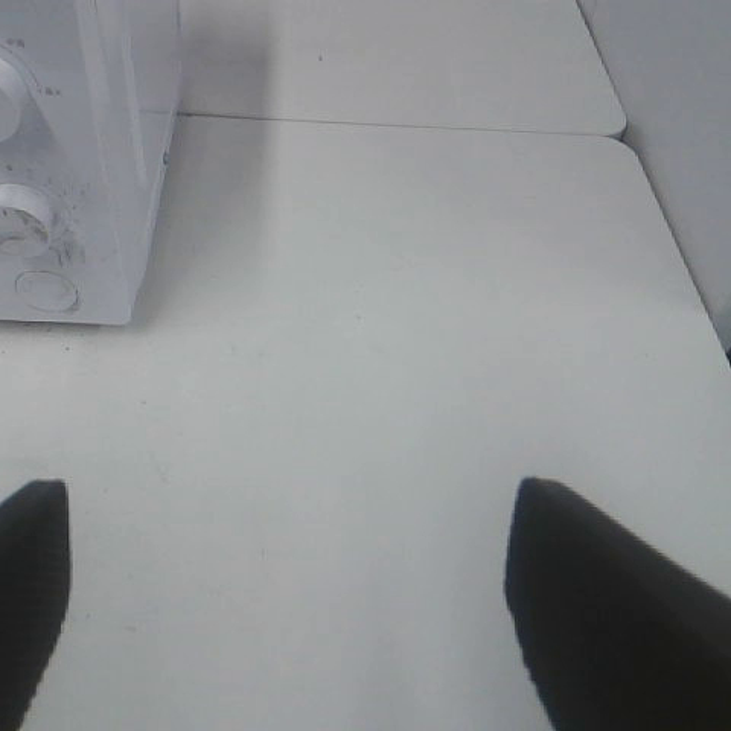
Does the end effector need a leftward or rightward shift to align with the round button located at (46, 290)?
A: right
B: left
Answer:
B
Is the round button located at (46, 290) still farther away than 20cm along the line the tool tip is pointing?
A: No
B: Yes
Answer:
B
